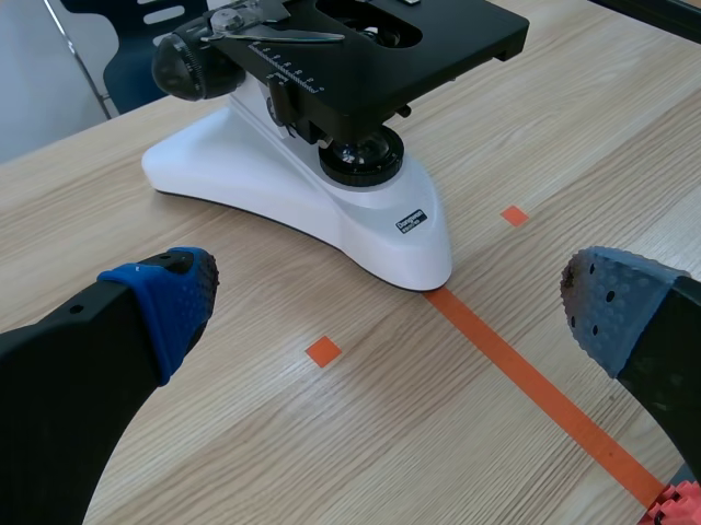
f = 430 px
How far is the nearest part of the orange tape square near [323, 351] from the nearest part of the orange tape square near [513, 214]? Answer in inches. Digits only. 7.7
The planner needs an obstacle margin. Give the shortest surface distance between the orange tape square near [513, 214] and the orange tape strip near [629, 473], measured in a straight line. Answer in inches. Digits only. 3.9
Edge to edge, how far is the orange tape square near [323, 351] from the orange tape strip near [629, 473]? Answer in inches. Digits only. 3.2
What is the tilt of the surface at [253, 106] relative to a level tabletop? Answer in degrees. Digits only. 89
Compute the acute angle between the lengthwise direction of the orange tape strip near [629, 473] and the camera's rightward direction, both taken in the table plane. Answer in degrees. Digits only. 52
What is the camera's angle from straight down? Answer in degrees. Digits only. 36
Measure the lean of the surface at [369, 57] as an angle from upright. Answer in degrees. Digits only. 90
